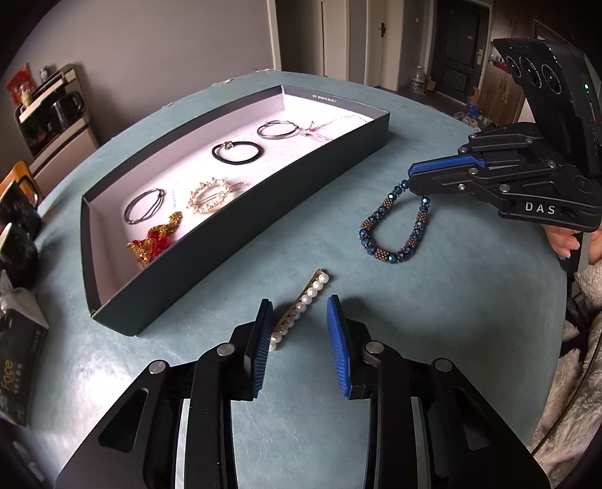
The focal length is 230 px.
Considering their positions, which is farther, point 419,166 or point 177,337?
point 419,166

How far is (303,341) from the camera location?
0.12 meters

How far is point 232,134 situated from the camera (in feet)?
0.84

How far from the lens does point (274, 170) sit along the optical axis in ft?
0.67

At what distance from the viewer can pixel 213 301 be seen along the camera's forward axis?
135 millimetres

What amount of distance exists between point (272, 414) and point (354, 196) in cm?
16.4

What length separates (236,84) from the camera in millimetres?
442

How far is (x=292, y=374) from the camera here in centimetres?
10.9

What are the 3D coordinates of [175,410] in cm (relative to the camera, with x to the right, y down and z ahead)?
(-4.4, 5.6, 5.8)

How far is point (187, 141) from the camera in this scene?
0.23m

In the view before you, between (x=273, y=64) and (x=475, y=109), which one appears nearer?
(x=273, y=64)

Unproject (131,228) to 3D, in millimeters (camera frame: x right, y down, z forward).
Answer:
(-159, -20, 175)

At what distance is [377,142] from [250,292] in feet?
0.62

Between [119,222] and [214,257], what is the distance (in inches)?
5.48

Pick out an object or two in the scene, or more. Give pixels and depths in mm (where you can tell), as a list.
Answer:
- silver bangle [278, 131]
- black hair tie [237, 153]
- pearl-set round clip [209, 196]: 189 mm
- teal table [452, 320]: 117 mm
- thin grey bangle [145, 206]
- dark shallow box [241, 241]: 152 mm

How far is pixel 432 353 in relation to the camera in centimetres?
10.7

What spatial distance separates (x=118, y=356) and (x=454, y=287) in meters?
0.23

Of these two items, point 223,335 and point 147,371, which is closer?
point 147,371
